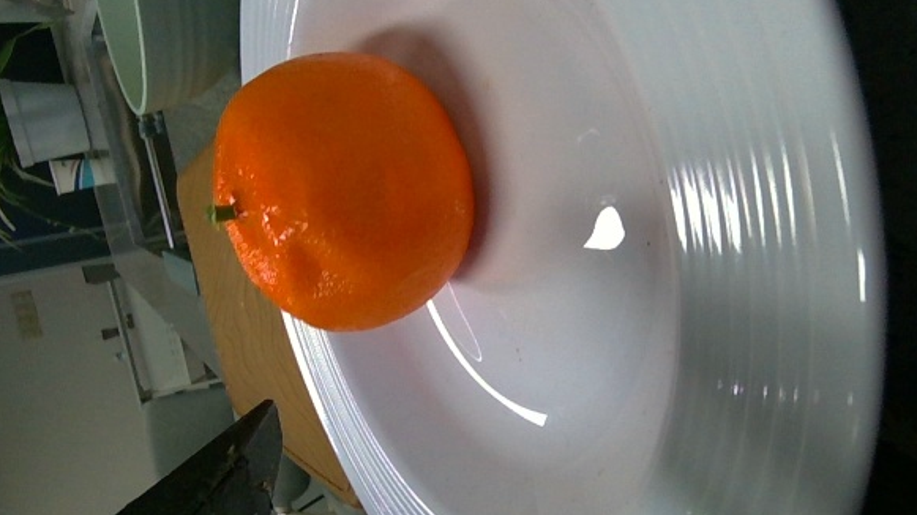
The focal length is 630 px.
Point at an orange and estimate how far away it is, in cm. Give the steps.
Location: (341, 169)
Opposite edges: (284, 61), (402, 315)
Apparent span = √((402 - 284)² + (315 - 61)²) = 280 px
True span ≈ 6.8 cm
Distance = focal length × true span / apparent span = 630 × 6.8 / 280 = 15.3 cm
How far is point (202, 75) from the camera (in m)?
0.275
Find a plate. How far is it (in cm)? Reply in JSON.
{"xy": [608, 446], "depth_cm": 13.3}
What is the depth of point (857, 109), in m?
0.060
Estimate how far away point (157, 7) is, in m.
0.239
